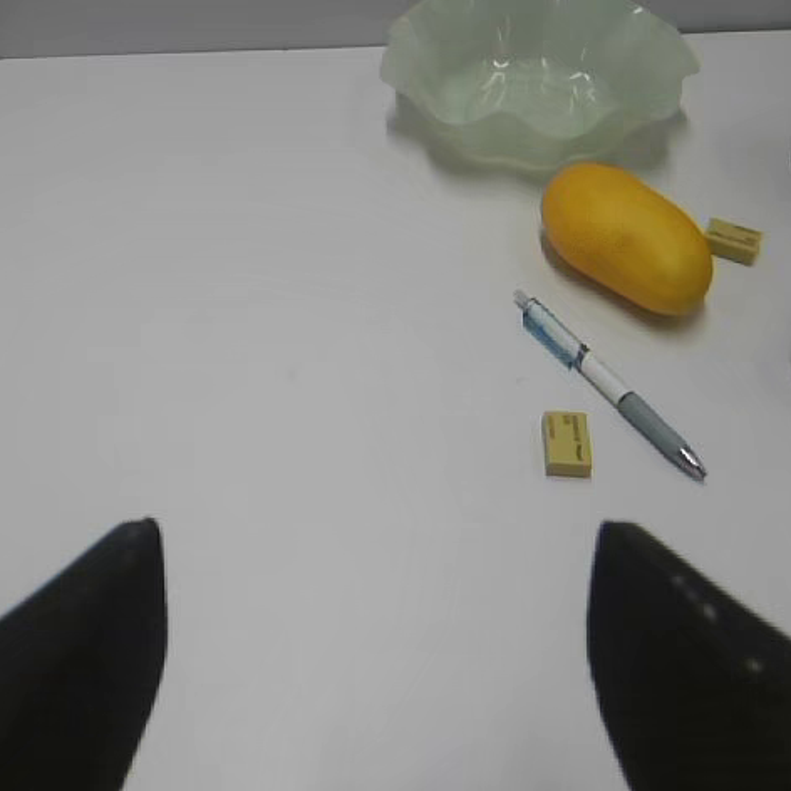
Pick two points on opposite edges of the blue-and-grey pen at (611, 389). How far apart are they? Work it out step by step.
Real size ~ 14.7 cm
Endpoints: (514, 298), (703, 476)
Size in pixels = sqrt((703 - 514)**2 + (476 - 298)**2) = 260 px
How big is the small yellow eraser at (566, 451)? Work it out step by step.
Real size ~ 3.3 cm
Endpoints: (566, 413), (566, 476)
Size in pixels = 476 - 413 = 63 px
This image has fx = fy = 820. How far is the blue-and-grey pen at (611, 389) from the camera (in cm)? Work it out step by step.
Depth = focal length * real size / size in pixels = 820 * 14.7 / 260 = 46.4 cm
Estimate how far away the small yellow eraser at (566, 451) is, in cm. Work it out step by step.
Depth = focal length * real size / size in pixels = 820 * 3.3 / 63 = 43.0 cm
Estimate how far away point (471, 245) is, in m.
0.53
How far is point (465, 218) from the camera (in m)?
0.55
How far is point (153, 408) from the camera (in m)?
0.45
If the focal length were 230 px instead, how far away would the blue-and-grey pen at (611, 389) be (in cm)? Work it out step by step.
Depth = focal length * real size / size in pixels = 230 * 14.7 / 260 = 13.0 cm
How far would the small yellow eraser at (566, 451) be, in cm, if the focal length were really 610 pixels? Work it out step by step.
Depth = focal length * real size / size in pixels = 610 * 3.3 / 63 = 32.0 cm
